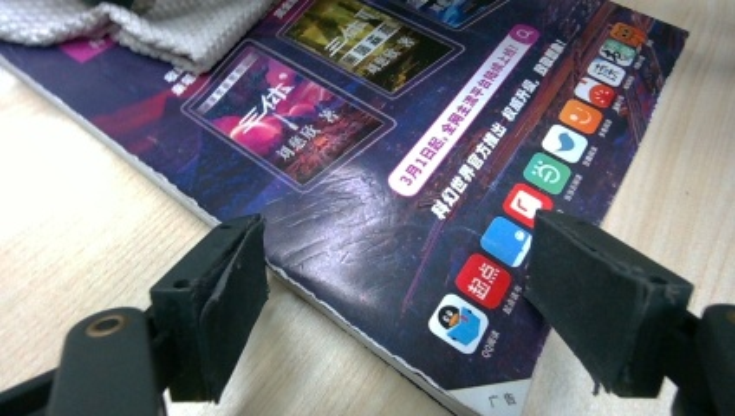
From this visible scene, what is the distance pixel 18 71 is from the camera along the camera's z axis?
0.14m

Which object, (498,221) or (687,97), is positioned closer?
(498,221)

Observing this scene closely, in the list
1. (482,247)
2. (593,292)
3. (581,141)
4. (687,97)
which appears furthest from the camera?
(687,97)

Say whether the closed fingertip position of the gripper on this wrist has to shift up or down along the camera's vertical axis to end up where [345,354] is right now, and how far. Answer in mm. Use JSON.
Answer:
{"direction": "down", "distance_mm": 31}

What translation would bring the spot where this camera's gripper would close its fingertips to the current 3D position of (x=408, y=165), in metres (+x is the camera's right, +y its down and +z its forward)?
(0.004, -0.021, 0.009)

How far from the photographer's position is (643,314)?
60 mm

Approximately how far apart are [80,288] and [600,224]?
157 millimetres

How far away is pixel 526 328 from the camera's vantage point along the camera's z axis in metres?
0.10

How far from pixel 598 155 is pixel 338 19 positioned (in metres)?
0.11

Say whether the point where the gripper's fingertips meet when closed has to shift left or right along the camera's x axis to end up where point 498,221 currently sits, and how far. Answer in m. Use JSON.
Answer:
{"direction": "right", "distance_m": 0.030}

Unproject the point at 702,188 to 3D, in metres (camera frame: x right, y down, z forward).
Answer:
(0.118, -0.007, 0.131)

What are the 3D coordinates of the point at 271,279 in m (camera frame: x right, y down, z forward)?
(-0.028, 0.021, 0.108)

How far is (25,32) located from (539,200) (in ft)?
0.63

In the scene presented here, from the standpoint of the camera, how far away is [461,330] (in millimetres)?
100

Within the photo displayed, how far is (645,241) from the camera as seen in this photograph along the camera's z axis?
11.9cm

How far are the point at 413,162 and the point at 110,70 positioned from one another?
11.7cm

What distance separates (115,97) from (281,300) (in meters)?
0.10

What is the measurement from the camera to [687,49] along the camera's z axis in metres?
0.17

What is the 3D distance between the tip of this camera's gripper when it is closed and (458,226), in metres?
0.02

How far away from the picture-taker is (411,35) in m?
0.15

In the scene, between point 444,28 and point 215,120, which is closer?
point 215,120

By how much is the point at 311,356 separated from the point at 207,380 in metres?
0.04

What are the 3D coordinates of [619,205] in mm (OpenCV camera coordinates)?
(85, -1, 125)

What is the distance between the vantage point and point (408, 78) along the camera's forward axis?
141mm

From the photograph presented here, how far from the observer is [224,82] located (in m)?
0.14

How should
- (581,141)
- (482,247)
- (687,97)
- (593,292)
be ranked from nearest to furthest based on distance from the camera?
(593,292)
(482,247)
(581,141)
(687,97)

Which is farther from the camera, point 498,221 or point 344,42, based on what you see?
point 344,42
